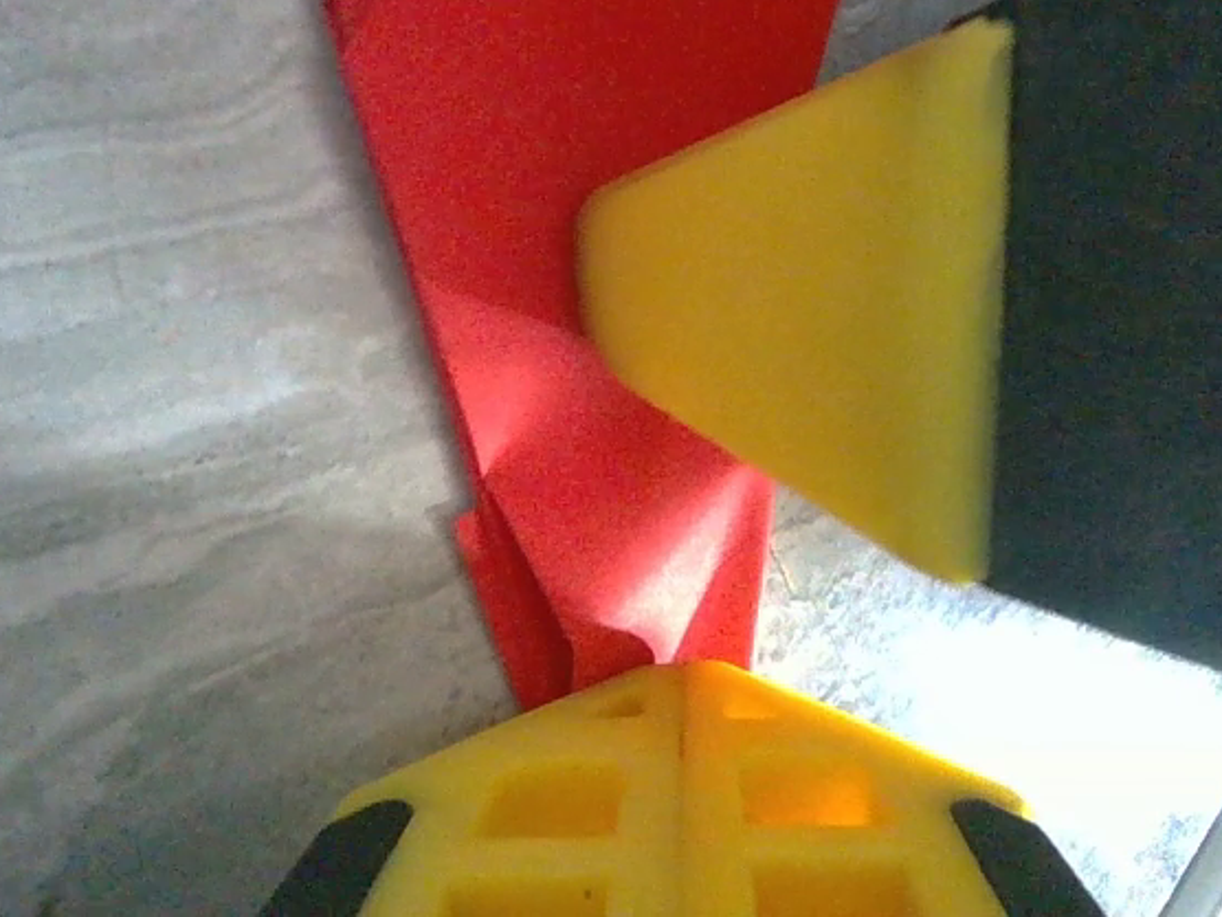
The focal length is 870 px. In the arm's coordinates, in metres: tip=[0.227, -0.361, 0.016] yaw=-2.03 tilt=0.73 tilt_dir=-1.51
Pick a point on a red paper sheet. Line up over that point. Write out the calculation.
Red paper sheet: pixel (552, 25)
Where the gripper would land: (661, 705)
Gap right in the picture ≈ -0.015 m
Gap up in the picture ≈ 0.068 m
Picture right, in the arm's axes = (cos(yaw), sin(yaw)) = (cos(-2.03), sin(-2.03)) = (-0.443, -0.896)
Picture up, in the arm's axes = (-sin(yaw), cos(yaw)) = (0.896, -0.443)
Move = gap right × picture right + gap up × picture up = -0.015 × (-0.443, -0.896) + 0.068 × (0.896, -0.443) = (0.068, -0.017) m
Goal = tip + move = (0.227, -0.361) + (0.068, -0.017) = (0.295, -0.378) m
Distance to move = √(0.068² + (-0.017)²) = 0.070 m
Lined up already (within 0.02 m)? 0.070 ≥ 0.02, so no
